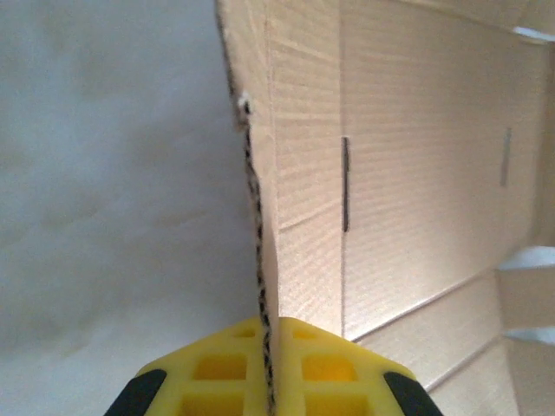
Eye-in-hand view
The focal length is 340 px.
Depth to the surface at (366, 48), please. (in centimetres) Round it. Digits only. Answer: 19
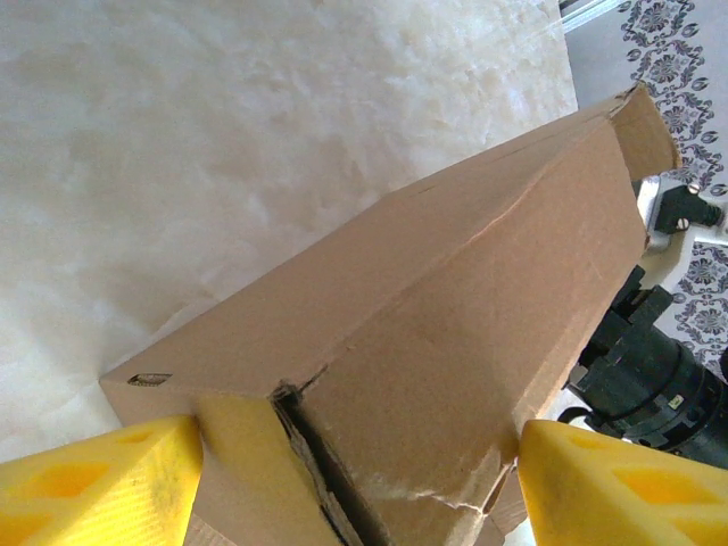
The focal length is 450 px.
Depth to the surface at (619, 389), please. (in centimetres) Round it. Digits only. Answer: 22
